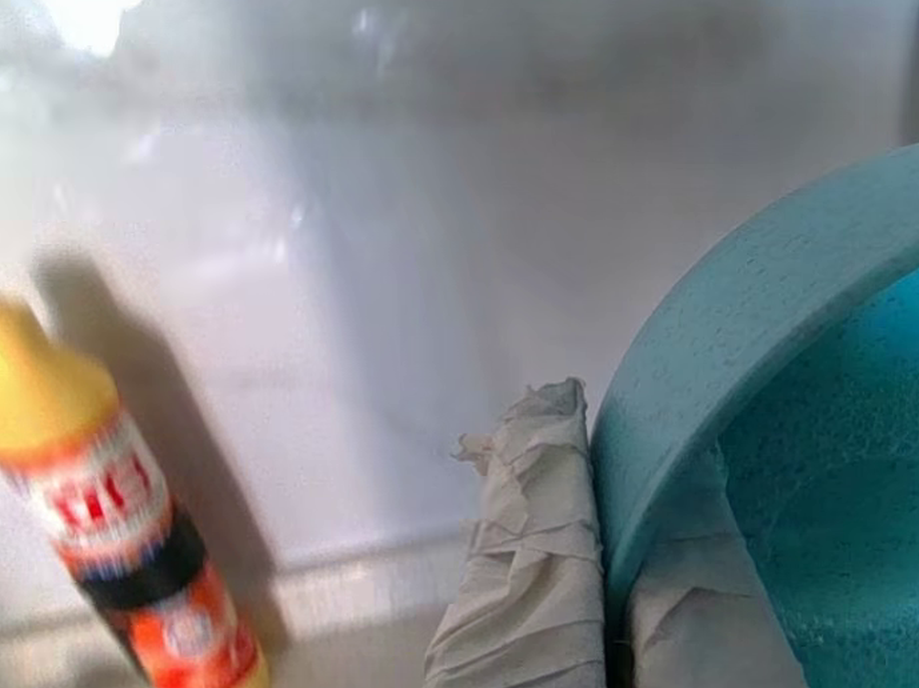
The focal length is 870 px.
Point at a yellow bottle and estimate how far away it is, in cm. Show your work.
Pixel: (54, 426)
Edge pixels: (56, 549), (162, 475)
Size in the image = √((162 - 56)² + (549 - 475)²) = 129 px
Actual size ≈ 5.7 cm
Distance from the camera = focal length · actual size / size in the image = 870 · 5.7 / 129 = 38.4 cm
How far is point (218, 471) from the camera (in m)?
0.48
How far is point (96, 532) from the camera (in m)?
0.40
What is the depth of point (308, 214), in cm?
41.6
